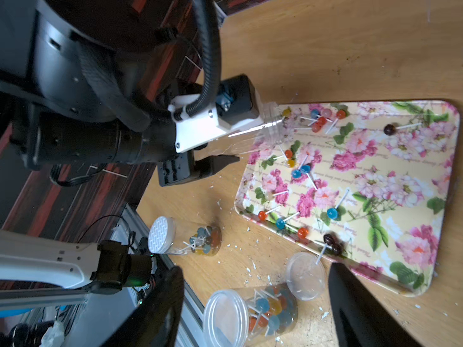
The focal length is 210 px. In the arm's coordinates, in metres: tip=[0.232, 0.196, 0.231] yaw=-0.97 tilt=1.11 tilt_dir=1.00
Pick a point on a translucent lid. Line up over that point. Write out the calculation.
Translucent lid: pixel (306, 274)
Going straight down, the gripper lands at: (369, 282)
Gap right in the picture ≈ -0.078 m
Gap up in the picture ≈ 0.008 m
Picture right, in the arm's axes = (cos(yaw), sin(yaw)) = (cos(-0.97), sin(-0.97)) = (0.565, -0.825)
Picture up, in the arm's axes = (-sin(yaw), cos(yaw)) = (0.825, 0.565)
Move = gap right * picture right + gap up * picture up = -0.078 * (0.565, -0.825) + 0.008 * (0.825, 0.565) = (-0.037, 0.069) m
New position = tip + move = (0.232, 0.196) + (-0.037, 0.069) = (0.195, 0.265) m
Length of the move = sqrt((-0.037)^2 + 0.069^2) = 0.078 m
Lined up before moving (within 0.02 m)? 0.078 >= 0.02, so no
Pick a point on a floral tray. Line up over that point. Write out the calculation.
Floral tray: pixel (392, 170)
Going straight down, the gripper lands at: (369, 282)
Gap right in the picture ≈ 0.056 m
Gap up in the picture ≈ 0.116 m
Picture right, in the arm's axes = (cos(yaw), sin(yaw)) = (cos(-0.97), sin(-0.97)) = (0.565, -0.825)
Picture up, in the arm's axes = (-sin(yaw), cos(yaw)) = (0.825, 0.565)
Move = gap right * picture right + gap up * picture up = 0.056 * (0.565, -0.825) + 0.116 * (0.825, 0.565) = (0.127, 0.019) m
New position = tip + move = (0.232, 0.196) + (0.127, 0.019) = (0.359, 0.215) m
Length of the move = sqrt(0.127^2 + 0.019^2) = 0.128 m
Lined up before moving (within 0.02 m)? 0.128 >= 0.02, so no
